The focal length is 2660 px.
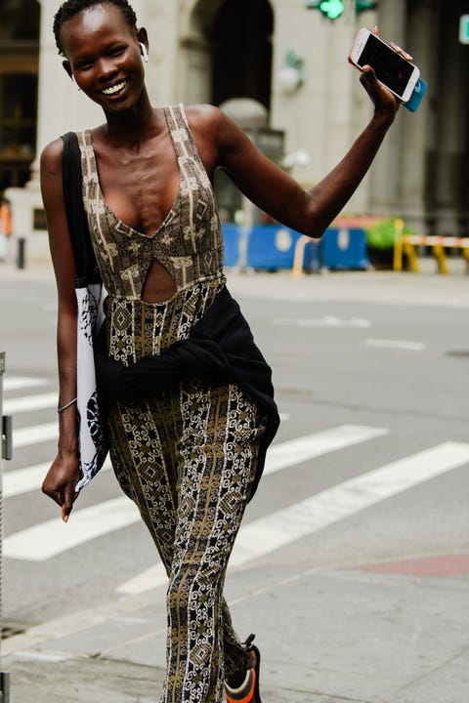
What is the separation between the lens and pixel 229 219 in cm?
5961

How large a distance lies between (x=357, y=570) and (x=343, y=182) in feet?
17.5

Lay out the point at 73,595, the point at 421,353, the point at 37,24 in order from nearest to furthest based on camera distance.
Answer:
1. the point at 73,595
2. the point at 421,353
3. the point at 37,24

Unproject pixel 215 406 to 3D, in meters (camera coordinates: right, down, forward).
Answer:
(-0.05, 0.14, 6.81)

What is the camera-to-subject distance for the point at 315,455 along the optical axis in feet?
60.9

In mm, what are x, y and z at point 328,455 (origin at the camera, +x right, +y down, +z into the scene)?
(658, 726, 18582)

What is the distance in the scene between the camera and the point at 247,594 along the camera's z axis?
37.4 ft

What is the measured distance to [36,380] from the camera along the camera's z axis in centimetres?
2525

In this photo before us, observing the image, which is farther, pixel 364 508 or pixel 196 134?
pixel 364 508

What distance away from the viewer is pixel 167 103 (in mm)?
69310

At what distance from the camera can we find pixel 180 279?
677 centimetres

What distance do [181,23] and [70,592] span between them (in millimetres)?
58109

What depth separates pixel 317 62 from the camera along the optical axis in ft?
214

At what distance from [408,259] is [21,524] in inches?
2040

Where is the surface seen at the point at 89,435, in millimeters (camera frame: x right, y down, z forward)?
(-380, 221, 6970)

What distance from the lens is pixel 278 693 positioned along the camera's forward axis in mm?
8771

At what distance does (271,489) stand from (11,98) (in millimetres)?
60293

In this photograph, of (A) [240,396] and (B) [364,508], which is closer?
(A) [240,396]

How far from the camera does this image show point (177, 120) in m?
6.97

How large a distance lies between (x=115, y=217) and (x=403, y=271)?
194 feet

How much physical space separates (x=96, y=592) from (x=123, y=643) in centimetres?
260

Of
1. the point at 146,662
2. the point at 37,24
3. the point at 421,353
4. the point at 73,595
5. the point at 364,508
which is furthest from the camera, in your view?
the point at 37,24

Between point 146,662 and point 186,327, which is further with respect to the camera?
point 146,662
